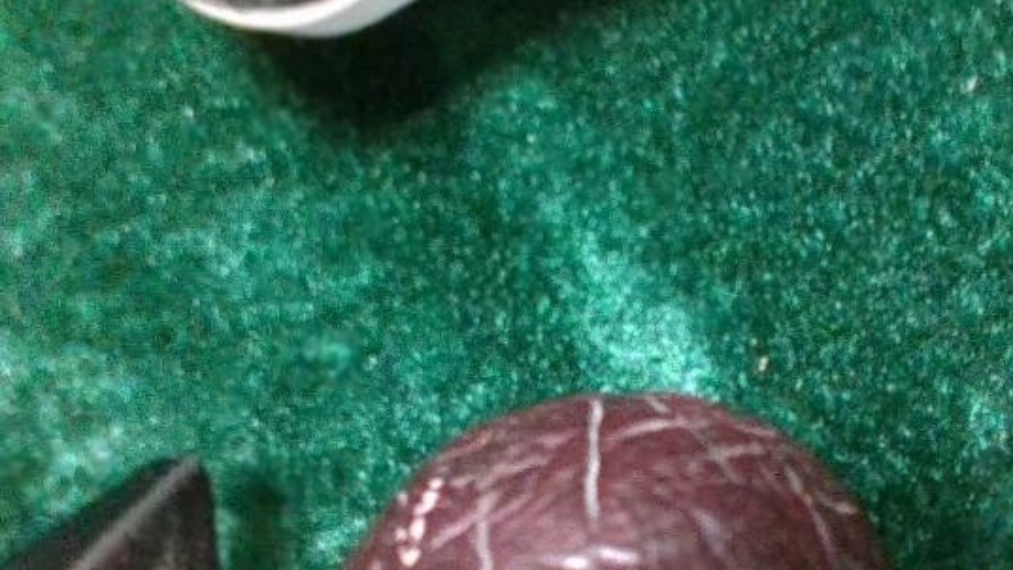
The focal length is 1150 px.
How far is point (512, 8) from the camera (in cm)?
12.5
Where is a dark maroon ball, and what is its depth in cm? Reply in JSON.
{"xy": [600, 540], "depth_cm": 9.4}
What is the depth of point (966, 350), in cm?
13.1
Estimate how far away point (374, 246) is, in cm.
13.0
